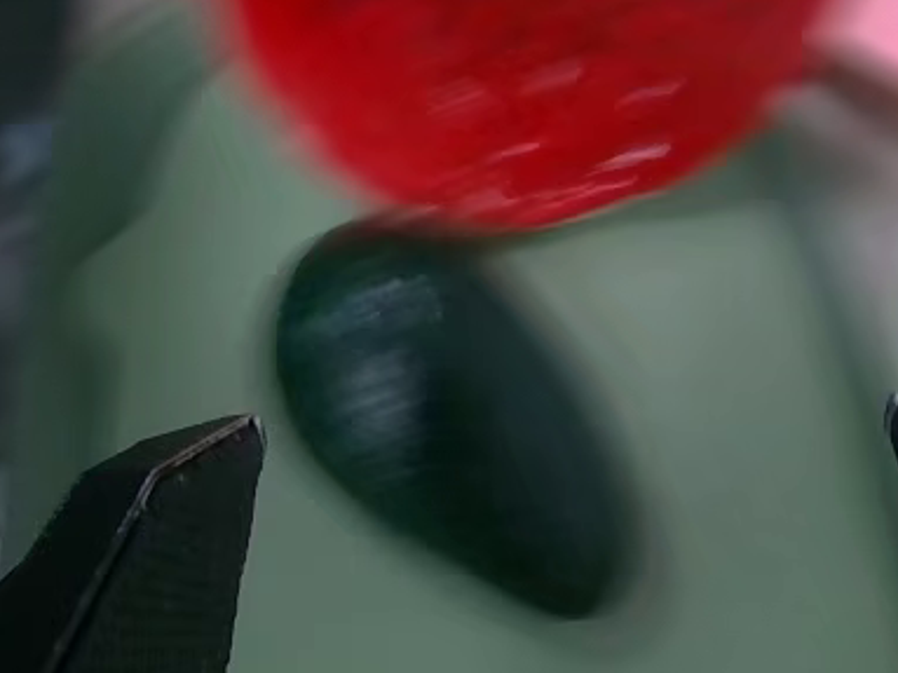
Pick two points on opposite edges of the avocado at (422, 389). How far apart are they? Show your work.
True size ≈ 9.0 cm
Endpoints: (326, 236), (565, 617)
Size in pixels = √((565 − 326)² + (617 − 236)²) = 450 px
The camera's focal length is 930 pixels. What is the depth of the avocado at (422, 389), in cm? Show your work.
Distance = focal length × true size / size in pixels = 930 × 9.0 / 450 = 18.6 cm
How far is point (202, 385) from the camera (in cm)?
20.4
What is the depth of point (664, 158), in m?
0.234
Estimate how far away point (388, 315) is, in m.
0.174
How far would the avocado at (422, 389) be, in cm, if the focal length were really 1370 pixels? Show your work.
Distance = focal length × true size / size in pixels = 1370 × 9.0 / 450 = 27.4 cm
